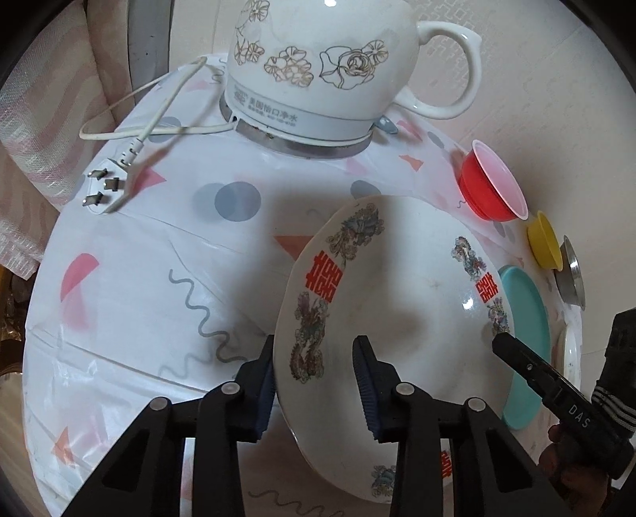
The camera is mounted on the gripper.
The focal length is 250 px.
What's the camera depth reading for point 311,446?
=> Approximately 82 mm
What's the camera depth reading for the white patterned plate at 402,302?
=> Approximately 154 mm
What's the camera depth reading for the white ceramic kettle at 318,67?
=> Approximately 102 mm
